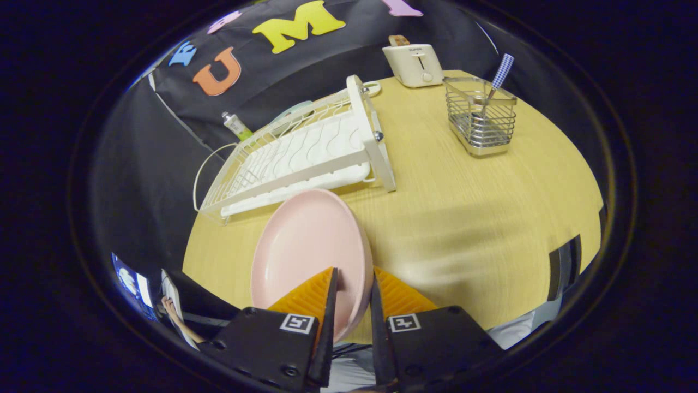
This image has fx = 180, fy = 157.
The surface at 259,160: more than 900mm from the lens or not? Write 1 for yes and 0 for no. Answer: 0
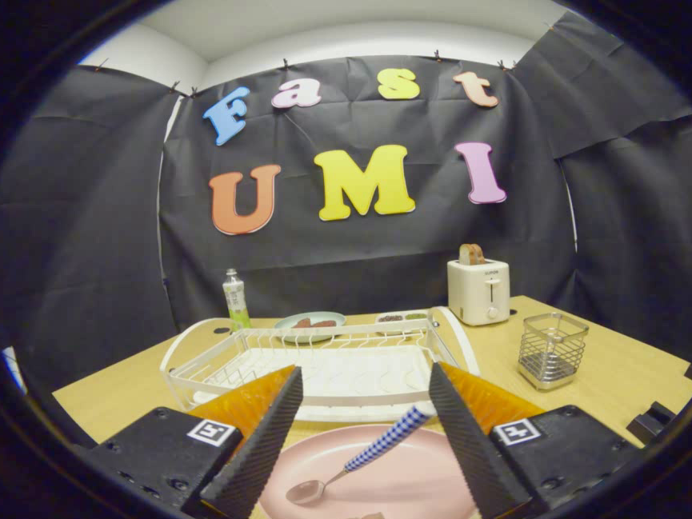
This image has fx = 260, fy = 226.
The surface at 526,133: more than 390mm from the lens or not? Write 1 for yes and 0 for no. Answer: 1
